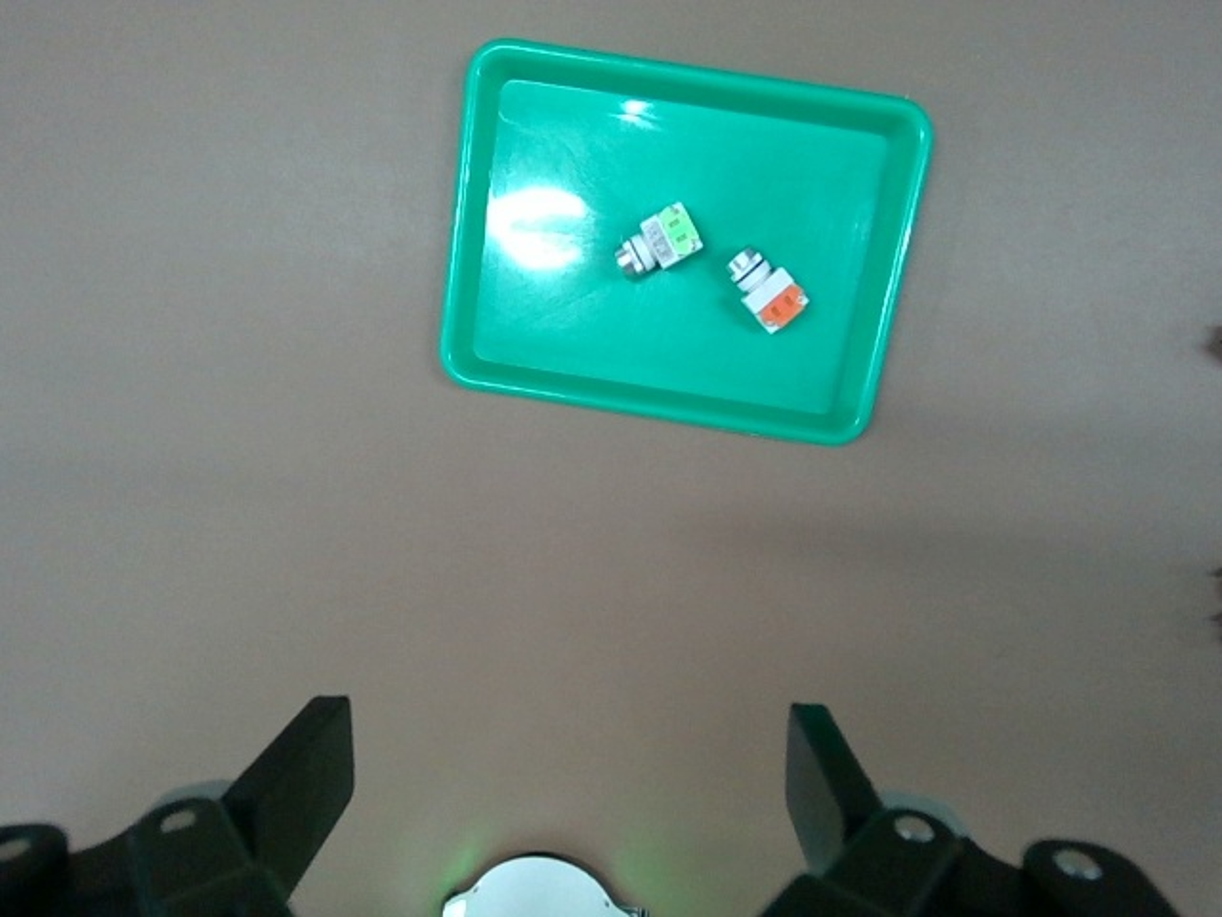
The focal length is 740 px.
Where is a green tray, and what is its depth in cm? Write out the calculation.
Pixel: (583, 142)
Opposite edges: (456, 210), (899, 276)
Apparent span = √((899 - 456)² + (276 - 210)²) = 448 px
Actual span ≈ 33.3 cm
Distance = focal length · actual span / apparent span = 740 · 33.3 / 448 = 55.0 cm
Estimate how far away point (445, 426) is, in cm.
61.1
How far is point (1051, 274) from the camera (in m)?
0.56
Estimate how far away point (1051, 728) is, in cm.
64.4
